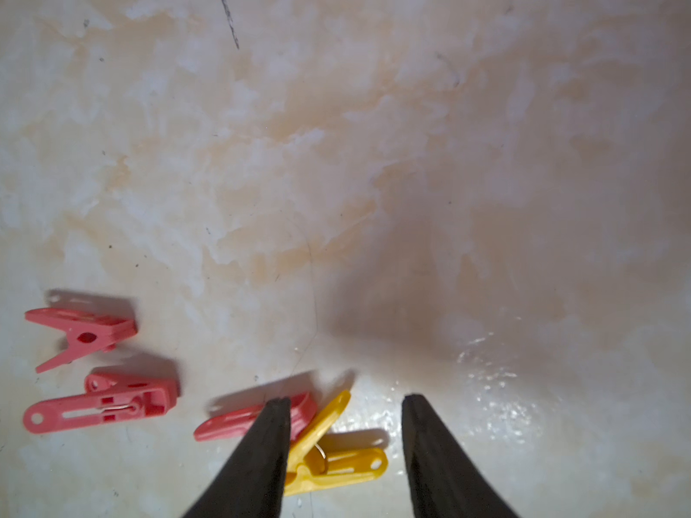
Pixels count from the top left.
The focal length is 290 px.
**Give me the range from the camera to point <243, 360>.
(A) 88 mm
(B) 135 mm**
B

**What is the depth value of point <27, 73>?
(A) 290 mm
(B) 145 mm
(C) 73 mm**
B

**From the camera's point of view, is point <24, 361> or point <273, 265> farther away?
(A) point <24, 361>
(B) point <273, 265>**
A

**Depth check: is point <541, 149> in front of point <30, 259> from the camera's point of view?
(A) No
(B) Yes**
B

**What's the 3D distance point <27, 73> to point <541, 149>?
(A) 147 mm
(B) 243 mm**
B

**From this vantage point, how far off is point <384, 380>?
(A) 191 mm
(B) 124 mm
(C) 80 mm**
B

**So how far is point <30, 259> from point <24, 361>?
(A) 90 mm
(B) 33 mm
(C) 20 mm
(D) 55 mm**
D

